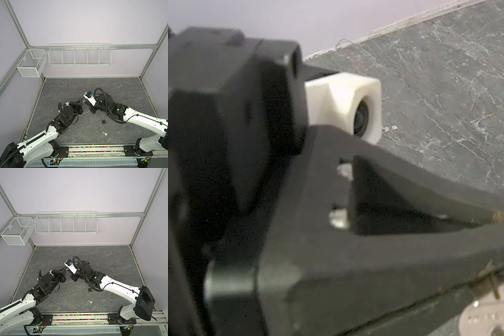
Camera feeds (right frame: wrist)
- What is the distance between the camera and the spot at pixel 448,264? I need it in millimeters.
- ~99 mm
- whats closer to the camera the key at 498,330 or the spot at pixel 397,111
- The key at 498,330
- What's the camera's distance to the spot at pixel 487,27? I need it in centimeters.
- ~56.0 cm
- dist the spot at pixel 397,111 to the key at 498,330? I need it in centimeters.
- ~41.5 cm
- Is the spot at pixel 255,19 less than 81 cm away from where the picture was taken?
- Yep
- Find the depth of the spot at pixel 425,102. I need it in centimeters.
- ~49.7 cm
